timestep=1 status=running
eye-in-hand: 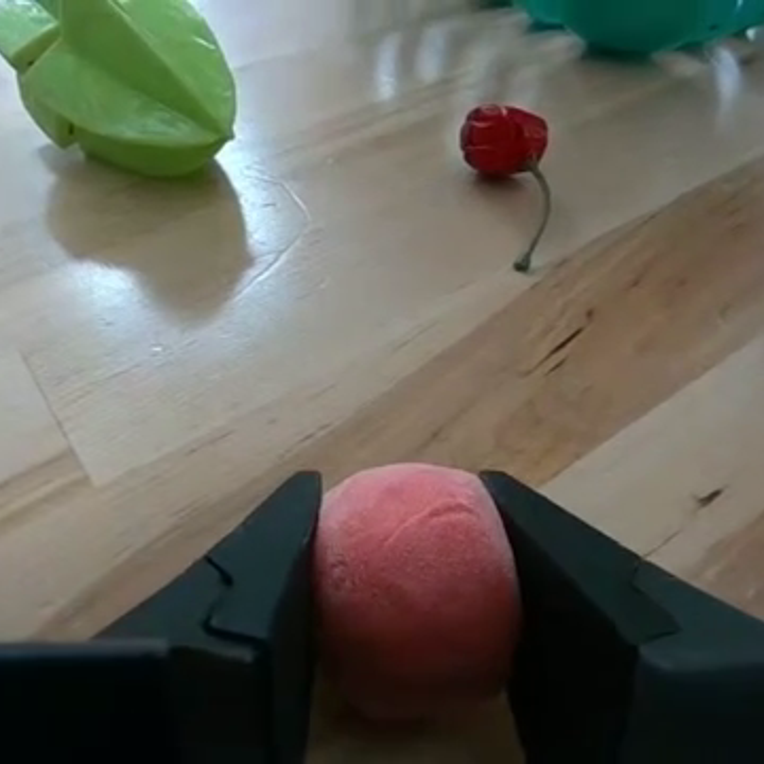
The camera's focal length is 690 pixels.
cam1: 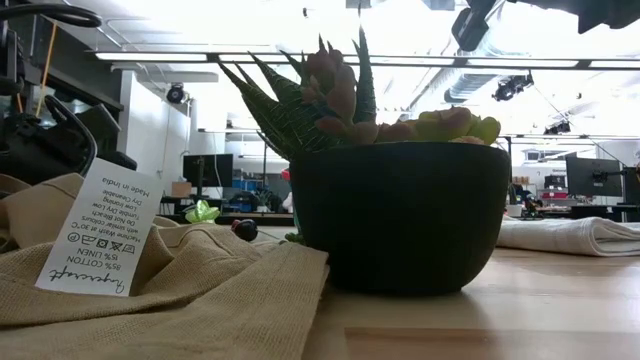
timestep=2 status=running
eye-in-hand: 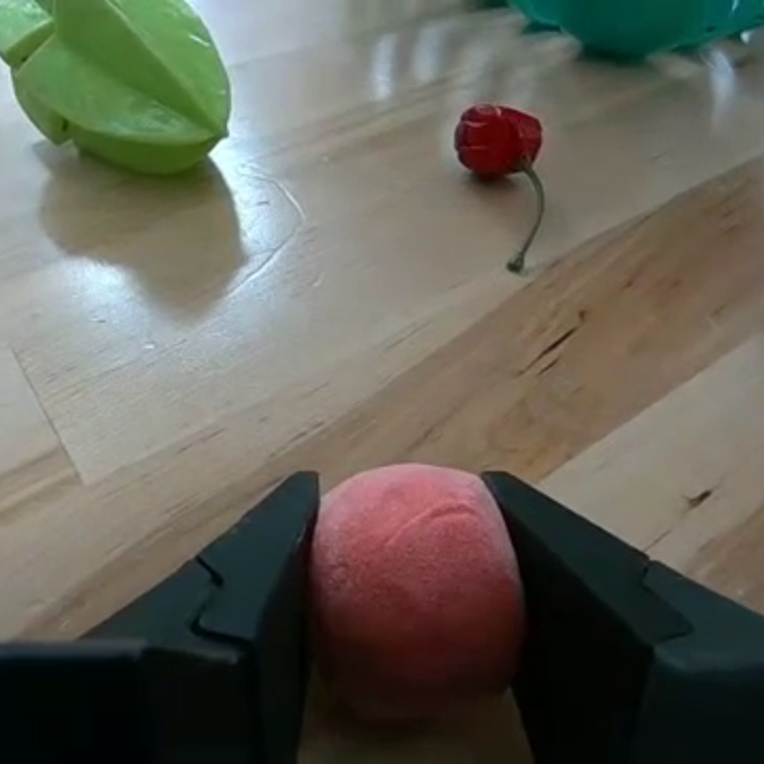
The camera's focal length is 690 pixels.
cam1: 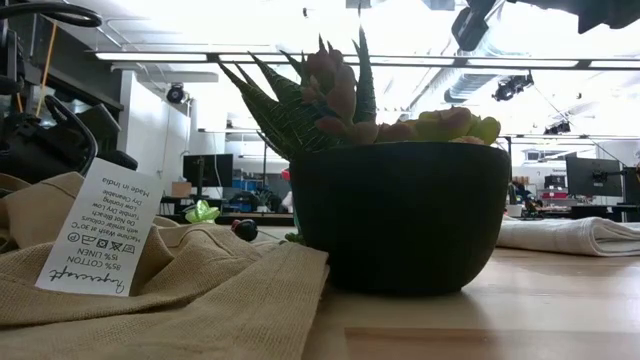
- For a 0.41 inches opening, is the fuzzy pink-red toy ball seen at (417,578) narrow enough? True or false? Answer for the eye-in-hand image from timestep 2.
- false
